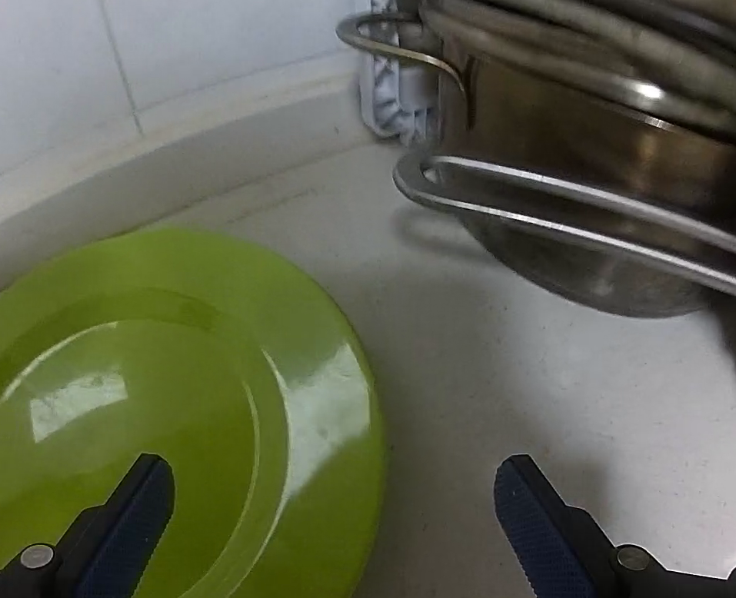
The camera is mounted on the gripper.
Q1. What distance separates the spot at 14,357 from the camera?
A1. About 156 mm.

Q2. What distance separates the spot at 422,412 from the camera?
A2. About 150 mm.

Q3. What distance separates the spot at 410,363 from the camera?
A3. About 163 mm.

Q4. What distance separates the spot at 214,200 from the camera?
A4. About 233 mm.

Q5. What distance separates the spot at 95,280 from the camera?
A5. About 176 mm.

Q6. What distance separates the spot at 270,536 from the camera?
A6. About 113 mm.

